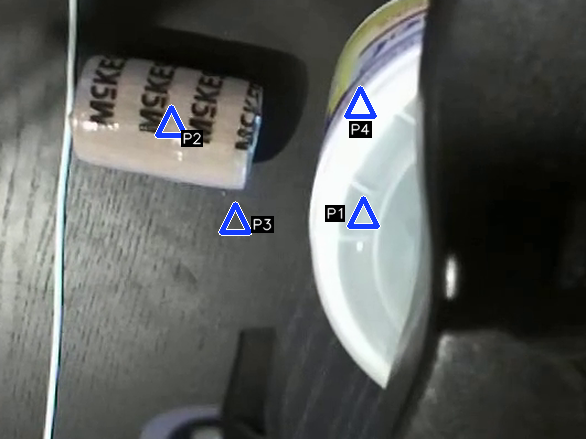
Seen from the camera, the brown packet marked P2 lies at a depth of 360 mm.
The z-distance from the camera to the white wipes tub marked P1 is 189 mm.
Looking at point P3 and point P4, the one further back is point P3.
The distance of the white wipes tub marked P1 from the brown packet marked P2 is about 189 mm.
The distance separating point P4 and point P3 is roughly 238 mm.
